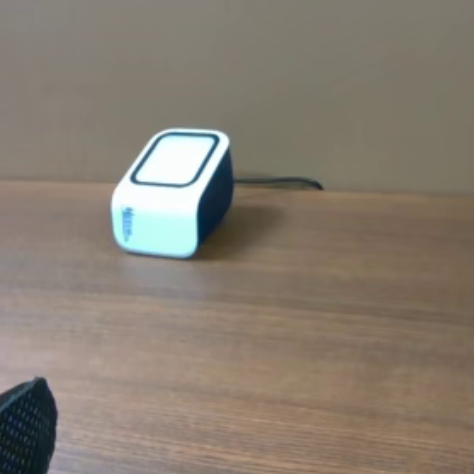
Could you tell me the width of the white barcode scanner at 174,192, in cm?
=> 11.1 centimetres.
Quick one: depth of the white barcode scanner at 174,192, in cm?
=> 50.0 centimetres.
